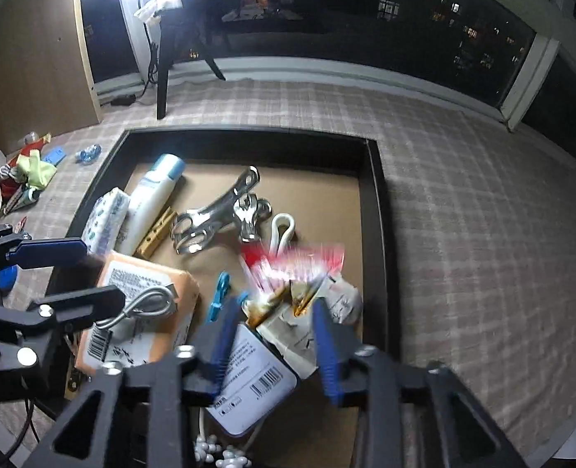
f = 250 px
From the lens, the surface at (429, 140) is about thirty-six centimetres away.
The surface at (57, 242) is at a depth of twelve centimetres.
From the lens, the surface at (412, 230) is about twenty-seven centimetres away.
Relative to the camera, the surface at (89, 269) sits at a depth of twenty-one centimetres.
